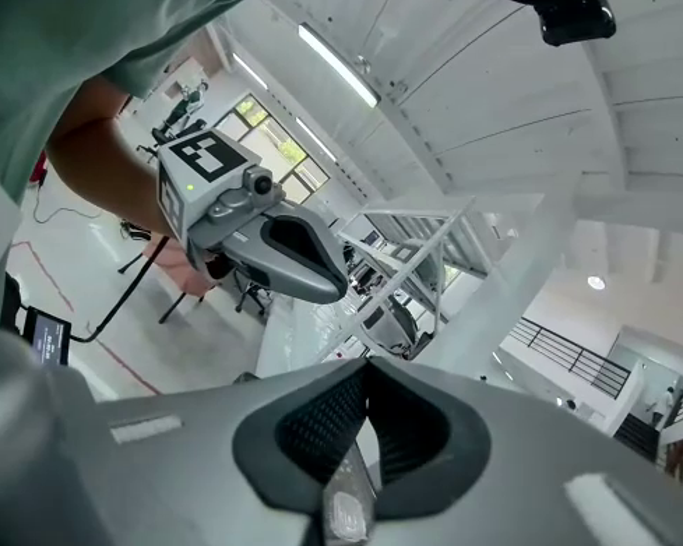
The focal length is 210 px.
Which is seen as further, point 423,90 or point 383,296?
point 423,90

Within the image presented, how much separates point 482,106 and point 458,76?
0.362 meters

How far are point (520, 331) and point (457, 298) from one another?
2845 mm

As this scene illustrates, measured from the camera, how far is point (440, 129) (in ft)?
6.556

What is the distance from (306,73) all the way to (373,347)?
4.519 metres

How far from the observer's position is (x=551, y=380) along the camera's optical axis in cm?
393.0

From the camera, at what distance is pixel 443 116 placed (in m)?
1.805

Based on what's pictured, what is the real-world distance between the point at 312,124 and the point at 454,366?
18.794ft

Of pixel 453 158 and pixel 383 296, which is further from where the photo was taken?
pixel 453 158

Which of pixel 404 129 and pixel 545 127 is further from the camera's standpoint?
pixel 404 129

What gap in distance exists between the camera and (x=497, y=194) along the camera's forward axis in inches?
68.84

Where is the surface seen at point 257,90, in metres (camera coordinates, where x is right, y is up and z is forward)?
(-2.761, 5.458, 5.049)

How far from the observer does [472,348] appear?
1054 millimetres

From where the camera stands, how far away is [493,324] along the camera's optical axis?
41.09 inches

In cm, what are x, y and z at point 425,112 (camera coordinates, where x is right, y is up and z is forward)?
(93.2, 189.2, 196.0)

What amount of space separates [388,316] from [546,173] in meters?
1.974

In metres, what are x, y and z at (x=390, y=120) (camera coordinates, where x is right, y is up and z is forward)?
(0.578, 1.959, 2.281)

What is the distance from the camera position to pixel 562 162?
3.504ft

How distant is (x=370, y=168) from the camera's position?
446.6 cm

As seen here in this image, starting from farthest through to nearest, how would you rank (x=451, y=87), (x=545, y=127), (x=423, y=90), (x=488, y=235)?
1. (x=488, y=235)
2. (x=423, y=90)
3. (x=451, y=87)
4. (x=545, y=127)

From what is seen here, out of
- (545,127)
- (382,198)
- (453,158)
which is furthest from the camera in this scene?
(382,198)

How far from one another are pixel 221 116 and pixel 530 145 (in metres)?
7.949

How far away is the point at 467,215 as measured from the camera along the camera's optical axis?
116.3 centimetres
